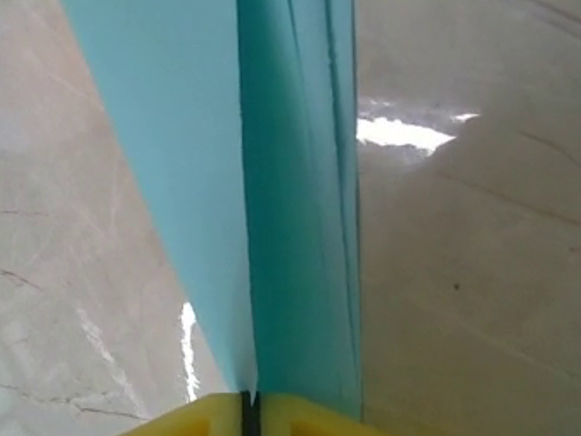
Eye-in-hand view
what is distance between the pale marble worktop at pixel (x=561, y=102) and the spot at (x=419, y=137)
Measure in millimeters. Close to 14 millimeters.
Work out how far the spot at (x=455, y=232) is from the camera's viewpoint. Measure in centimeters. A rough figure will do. Estimated at 7 centimeters.
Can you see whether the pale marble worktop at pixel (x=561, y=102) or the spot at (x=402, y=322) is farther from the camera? That would be the spot at (x=402, y=322).
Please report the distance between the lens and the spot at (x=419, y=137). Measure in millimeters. I'd say 70 millimeters.
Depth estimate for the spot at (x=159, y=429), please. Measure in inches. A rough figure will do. Around 3 inches.
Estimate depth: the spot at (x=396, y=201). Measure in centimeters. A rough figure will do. It's 7 centimeters away.
